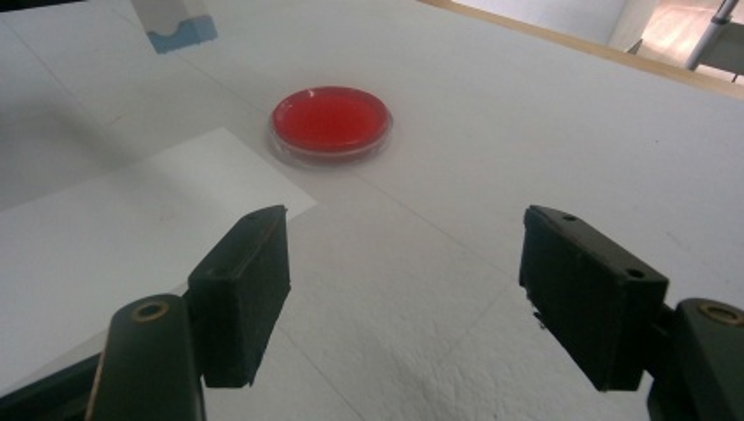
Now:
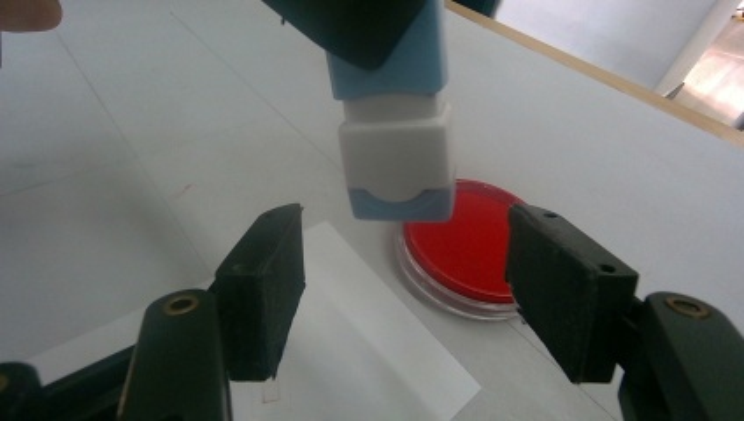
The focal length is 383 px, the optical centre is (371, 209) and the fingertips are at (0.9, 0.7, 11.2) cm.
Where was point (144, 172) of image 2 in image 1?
[86, 113]
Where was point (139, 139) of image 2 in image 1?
[82, 93]
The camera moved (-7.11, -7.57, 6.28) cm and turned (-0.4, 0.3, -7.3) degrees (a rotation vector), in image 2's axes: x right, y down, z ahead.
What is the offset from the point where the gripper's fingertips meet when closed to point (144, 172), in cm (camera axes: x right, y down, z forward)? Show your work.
In image 1: (86, 113)
Lens distortion: small
Corrected for the turn = (86, 113) rotated by (0.4, -0.3, 7.3) degrees = (97, 74)
Disparity in y = 74 - 172 = -98 px
Pixels from centre = 74 - 209 = -135 px
Depth = (focal length * move down - pixels from centre * move ahead) / disparity = (383 * (-7.57) - (-135) * 6.28) / (-98) = (-2899.31 - (-847.8)) / (-98) = -2051.51 / (-98) = 20.9 cm
Right of the camera = (x - centre x) * depth / focal length = (144 - 371) * 20.9 / 383 = -12.4 cm
Down from the camera = (y - centre y) * depth / focal length = (172 - 209) * 20.9 / 383 = -2.0 cm
From the fingertips = (right, down, depth) - fingertips = (-12.4, -2.0, 20.9) - (0.9, 0.7, 11.2) = (-13.3, -2.7, 9.7) cm
Between the fingers? no
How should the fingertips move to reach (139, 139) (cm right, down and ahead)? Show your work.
In image 1: (82, 93)
Lens distortion: small
Corrected for the turn = (82, 93) rotated by (0.4, -0.3, 7.3) degrees = (96, 53)
Disparity in y = 53 - 139 = -86 px
Pixels from centre = 53 - 209 = -156 px
Depth = (focal length * move down - pixels from centre * move ahead) / disparity = (383 * (-7.57) - (-156) * 6.28) / (-86) = (-2899.31 - (-979.68)) / (-86) = -1919.63 / (-86) = 22.3 cm
Right of the camera ~ -13.6 cm
Down from the camera ~ -4.2 cm
From the fingertips = (right, down, depth) - fingertips = (-13.6, -4.2, 22.3) - (0.9, 0.7, 11.2) = (-14.5, -4.9, 11.1) cm
Between the fingers? no
